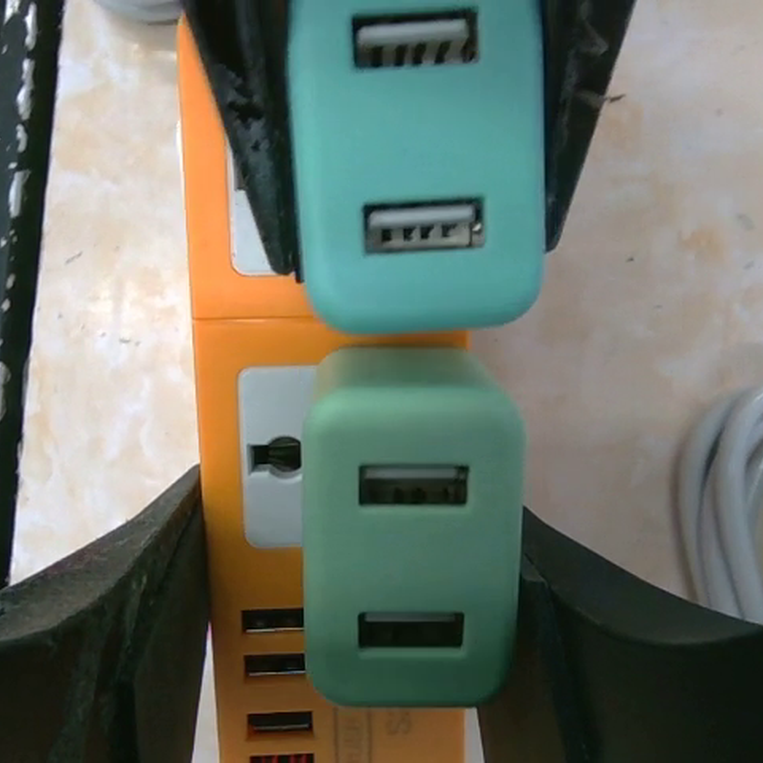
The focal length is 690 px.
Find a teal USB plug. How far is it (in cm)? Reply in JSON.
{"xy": [417, 110], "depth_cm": 6.7}
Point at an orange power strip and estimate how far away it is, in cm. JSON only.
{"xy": [258, 329], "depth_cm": 11.7}
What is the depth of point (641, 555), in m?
0.208
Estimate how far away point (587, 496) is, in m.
0.209
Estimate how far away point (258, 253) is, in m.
0.115
